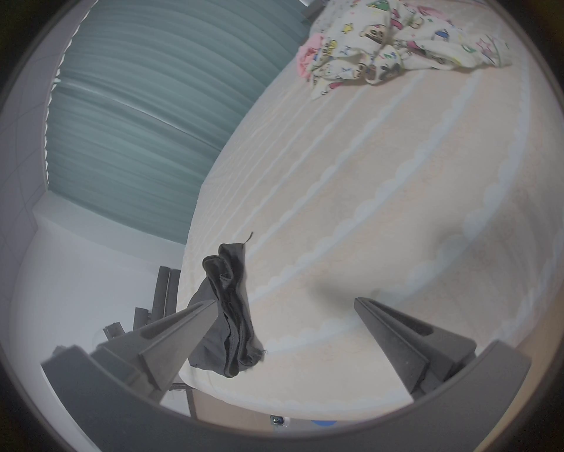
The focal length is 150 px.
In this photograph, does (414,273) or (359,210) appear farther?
(359,210)

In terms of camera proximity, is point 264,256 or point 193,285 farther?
point 193,285

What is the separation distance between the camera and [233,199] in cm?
42.6

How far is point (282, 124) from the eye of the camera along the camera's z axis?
0.354 m

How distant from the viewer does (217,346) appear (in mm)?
222

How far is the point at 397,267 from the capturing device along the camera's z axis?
97mm

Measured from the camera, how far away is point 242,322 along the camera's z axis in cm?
19.1

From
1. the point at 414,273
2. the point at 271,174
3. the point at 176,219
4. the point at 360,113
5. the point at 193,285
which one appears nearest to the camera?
the point at 414,273

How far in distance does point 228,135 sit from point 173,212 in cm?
127.4

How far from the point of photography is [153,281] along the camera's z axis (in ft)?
5.827

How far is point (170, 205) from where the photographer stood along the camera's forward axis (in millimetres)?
1718

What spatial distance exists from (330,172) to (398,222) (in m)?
0.108

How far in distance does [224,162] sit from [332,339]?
891mm

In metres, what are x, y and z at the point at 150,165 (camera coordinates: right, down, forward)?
(-1.451, -0.669, 1.288)

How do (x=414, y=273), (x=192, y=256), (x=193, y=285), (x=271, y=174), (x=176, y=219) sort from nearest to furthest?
(x=414, y=273) < (x=271, y=174) < (x=193, y=285) < (x=192, y=256) < (x=176, y=219)

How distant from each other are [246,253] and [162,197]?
78.52 inches

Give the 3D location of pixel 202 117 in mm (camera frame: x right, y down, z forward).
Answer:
(-748, -1023, 1150)

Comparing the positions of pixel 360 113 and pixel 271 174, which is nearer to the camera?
pixel 360 113

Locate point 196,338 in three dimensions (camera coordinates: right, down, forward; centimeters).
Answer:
(-4.7, 6.1, 6.5)

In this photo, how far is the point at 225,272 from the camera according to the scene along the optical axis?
25.6 centimetres

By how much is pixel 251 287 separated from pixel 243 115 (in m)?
1.586

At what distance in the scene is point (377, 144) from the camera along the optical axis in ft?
0.468

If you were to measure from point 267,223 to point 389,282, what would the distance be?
194 mm
